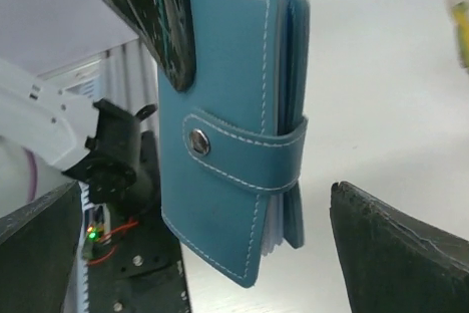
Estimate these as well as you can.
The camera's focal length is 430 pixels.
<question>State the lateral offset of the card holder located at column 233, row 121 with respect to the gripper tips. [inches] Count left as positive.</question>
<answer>-0.4</answer>
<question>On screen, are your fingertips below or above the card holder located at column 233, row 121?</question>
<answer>below</answer>
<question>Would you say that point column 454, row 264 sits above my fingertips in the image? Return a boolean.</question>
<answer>false</answer>
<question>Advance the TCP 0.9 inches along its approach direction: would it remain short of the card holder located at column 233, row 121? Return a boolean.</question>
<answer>false</answer>
